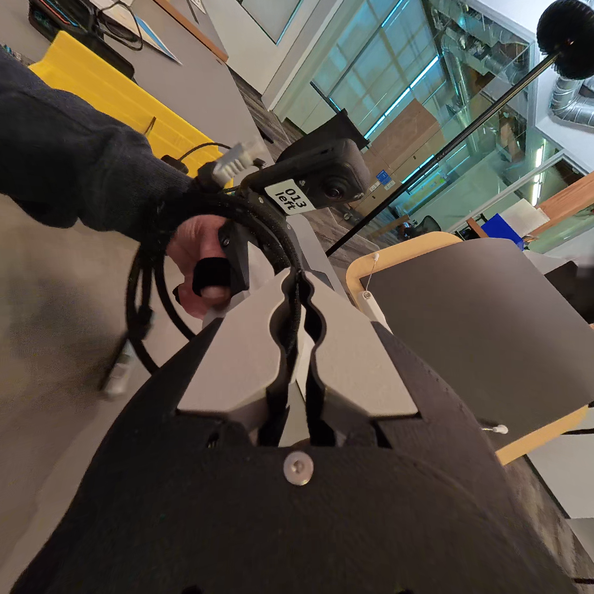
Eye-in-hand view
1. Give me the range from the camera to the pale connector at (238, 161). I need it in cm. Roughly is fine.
Around 18 centimeters
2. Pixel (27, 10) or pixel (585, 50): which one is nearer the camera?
Pixel (27, 10)
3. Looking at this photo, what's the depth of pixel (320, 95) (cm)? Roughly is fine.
Around 473 centimeters
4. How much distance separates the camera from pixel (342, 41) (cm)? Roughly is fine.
Around 424 centimeters
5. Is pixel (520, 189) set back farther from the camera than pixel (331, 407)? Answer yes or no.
Yes
